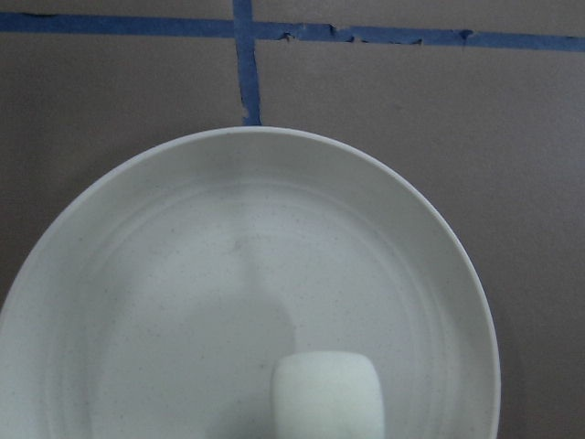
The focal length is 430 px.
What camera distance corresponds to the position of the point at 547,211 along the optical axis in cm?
23.9

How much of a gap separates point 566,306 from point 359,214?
5.12 inches

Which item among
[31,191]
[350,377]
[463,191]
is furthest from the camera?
[463,191]

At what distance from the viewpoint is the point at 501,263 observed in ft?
0.75

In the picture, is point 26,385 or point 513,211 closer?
point 26,385

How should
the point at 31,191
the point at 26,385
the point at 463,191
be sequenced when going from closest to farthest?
the point at 26,385 < the point at 31,191 < the point at 463,191

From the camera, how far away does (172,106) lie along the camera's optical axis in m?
0.20

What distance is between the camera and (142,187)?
0.18 m

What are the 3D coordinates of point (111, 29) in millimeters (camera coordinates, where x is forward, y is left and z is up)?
(205, 87, 93)

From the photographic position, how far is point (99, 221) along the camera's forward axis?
0.17 m

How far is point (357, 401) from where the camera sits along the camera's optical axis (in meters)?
0.13

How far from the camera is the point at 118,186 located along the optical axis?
0.17m

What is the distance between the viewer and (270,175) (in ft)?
0.64

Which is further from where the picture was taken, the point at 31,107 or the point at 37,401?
the point at 31,107

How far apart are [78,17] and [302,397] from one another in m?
0.20

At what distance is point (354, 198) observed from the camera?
202 mm

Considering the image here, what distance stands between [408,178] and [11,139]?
0.621 feet

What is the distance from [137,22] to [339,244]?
0.481 ft

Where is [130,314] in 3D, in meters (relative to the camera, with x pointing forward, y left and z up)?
(0.181, 0.069, -0.039)

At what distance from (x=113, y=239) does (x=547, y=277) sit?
0.728 ft

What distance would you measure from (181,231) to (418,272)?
112mm

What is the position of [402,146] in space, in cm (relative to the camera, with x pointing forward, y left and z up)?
(22.7, -5.8, 4.0)
